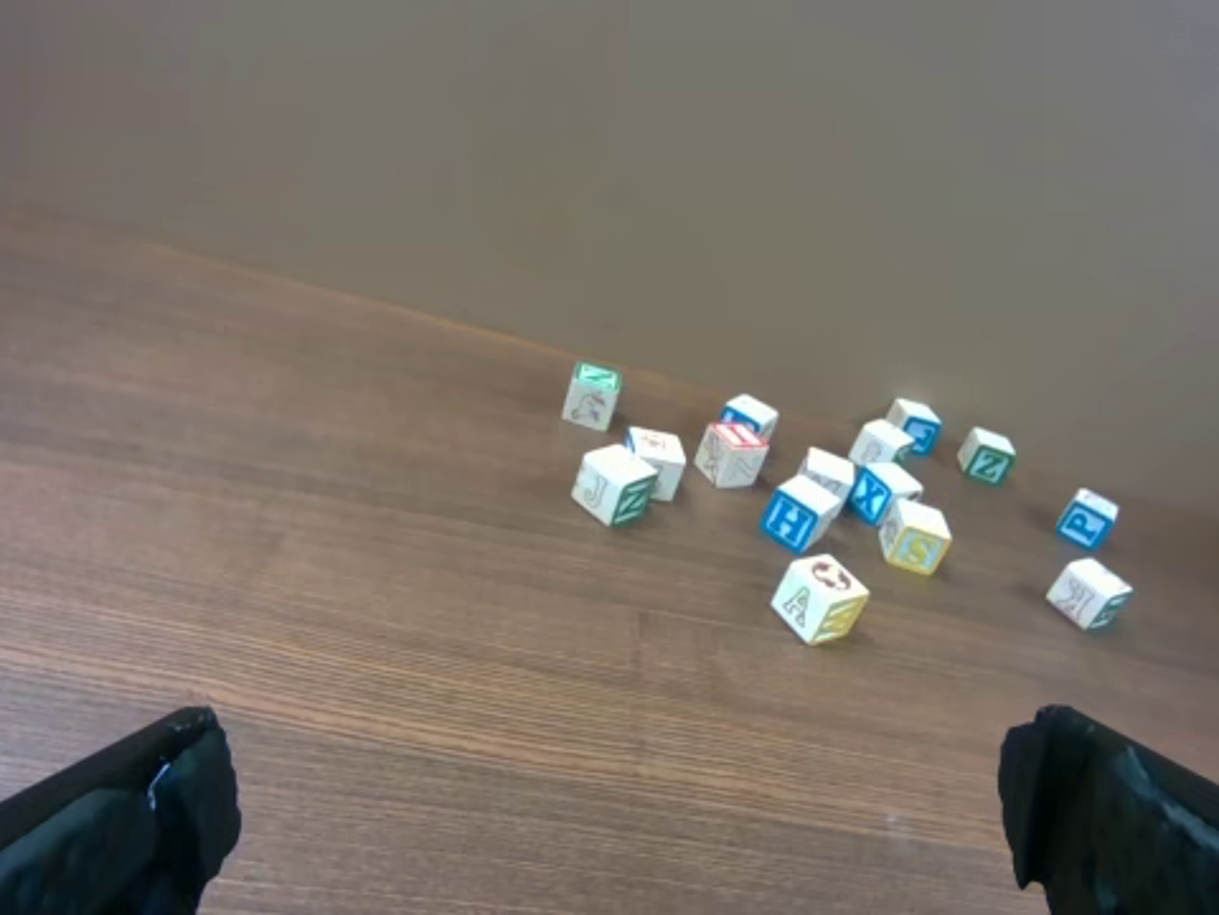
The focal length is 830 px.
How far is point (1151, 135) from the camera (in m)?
0.56
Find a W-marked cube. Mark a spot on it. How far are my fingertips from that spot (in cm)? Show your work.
Where the fingertips would meet: at (623, 751), depth ~ 9.5 cm
W-marked cube: at (819, 601), depth ~ 39.3 cm
Forward = object depth - fingertip depth = 39.3 - 9.5 = 29.8 cm
Right of the fingertips ~ 9.0 cm
Down from the fingertips ~ 3.3 cm
Straight-line distance = sqrt(forward**2 + right**2 + down**2) = sqrt(29.8**2 + 9.0**2 + 3.3**2) = 31.3 cm
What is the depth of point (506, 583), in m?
0.38
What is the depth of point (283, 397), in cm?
45.4
